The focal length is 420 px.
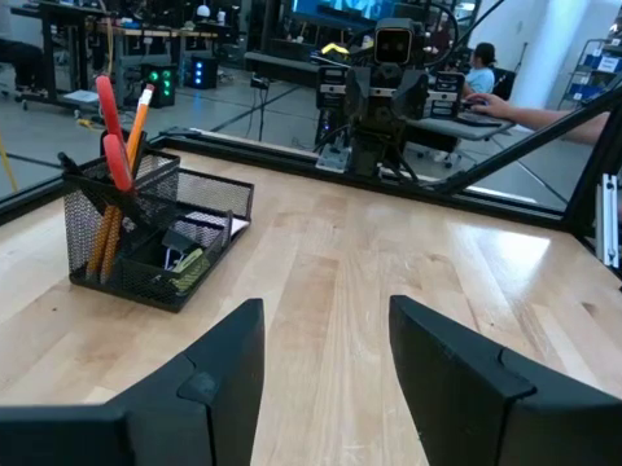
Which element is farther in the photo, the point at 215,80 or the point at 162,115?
the point at 215,80

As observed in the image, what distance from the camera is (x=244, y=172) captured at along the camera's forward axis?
0.687m

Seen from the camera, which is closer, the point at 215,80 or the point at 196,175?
the point at 196,175

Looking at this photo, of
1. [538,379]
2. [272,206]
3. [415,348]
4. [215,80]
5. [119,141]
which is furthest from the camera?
[215,80]

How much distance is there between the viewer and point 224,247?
432 mm

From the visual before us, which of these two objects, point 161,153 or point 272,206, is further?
point 272,206

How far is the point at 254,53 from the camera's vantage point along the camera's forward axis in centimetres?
129.9

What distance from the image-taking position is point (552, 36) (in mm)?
3860

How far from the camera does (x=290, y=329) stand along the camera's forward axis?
1.151 ft

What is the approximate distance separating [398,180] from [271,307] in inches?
16.86

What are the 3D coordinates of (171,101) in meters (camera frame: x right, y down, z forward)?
(-1.287, -1.211, 3.789)

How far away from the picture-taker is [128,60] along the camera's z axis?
11.163 feet

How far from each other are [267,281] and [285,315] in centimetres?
5.3

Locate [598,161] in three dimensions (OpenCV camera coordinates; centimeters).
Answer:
(42.6, -10.7, 65.0)

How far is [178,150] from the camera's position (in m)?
0.732

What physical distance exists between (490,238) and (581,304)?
6.16 inches

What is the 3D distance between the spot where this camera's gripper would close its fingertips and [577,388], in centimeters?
5.9

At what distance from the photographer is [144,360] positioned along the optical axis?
0.288 metres

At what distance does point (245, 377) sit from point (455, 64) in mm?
559

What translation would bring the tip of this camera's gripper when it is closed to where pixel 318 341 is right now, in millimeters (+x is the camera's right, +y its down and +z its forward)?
(2, 68, 234)

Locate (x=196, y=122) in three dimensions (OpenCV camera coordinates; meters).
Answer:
(-0.925, -0.889, 3.319)

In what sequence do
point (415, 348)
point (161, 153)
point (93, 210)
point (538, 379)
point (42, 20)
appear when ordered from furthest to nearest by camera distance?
point (42, 20), point (161, 153), point (93, 210), point (415, 348), point (538, 379)

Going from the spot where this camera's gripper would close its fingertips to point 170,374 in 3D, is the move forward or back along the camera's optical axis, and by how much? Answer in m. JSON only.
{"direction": "back", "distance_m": 0.044}

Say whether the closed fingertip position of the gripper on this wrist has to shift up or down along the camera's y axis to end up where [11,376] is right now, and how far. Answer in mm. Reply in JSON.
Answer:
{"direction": "down", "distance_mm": 71}

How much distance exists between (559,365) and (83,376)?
382 millimetres

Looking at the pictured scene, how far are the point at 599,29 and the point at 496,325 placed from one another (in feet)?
14.748

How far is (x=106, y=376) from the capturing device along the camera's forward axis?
27.0 centimetres
